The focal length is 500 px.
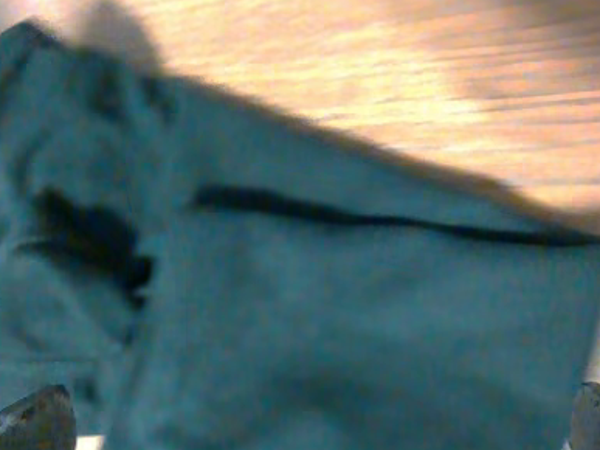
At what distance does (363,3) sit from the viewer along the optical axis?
0.260 meters

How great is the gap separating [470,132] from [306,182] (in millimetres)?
86

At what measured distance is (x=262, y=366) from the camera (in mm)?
255

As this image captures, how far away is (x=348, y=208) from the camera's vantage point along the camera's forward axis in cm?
25.7

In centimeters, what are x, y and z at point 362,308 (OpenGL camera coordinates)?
(3.1, -4.1, -24.8)

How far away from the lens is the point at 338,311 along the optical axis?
0.251 meters

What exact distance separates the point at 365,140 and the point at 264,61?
7.4cm

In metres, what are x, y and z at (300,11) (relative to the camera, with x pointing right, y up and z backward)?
(0.000, 0.114, -0.273)

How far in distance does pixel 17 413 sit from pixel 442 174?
0.684 feet

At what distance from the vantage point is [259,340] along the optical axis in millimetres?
257

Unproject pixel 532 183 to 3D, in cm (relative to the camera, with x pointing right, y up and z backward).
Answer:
(10.9, 1.9, -23.0)

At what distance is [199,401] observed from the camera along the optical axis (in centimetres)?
25.6

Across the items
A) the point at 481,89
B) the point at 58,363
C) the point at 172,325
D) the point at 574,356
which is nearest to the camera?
the point at 574,356

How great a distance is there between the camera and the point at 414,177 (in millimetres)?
248

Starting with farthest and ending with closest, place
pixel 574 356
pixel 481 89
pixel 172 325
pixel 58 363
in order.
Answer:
pixel 58 363 → pixel 172 325 → pixel 481 89 → pixel 574 356

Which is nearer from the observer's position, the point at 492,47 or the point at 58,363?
the point at 492,47

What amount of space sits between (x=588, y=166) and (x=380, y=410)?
0.150 m

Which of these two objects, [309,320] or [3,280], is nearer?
[309,320]

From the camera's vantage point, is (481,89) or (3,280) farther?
(3,280)

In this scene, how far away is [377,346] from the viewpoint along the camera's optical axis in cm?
24.5

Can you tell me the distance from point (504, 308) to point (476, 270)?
21 mm

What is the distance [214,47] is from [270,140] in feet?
0.221

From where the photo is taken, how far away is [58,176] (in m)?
0.294
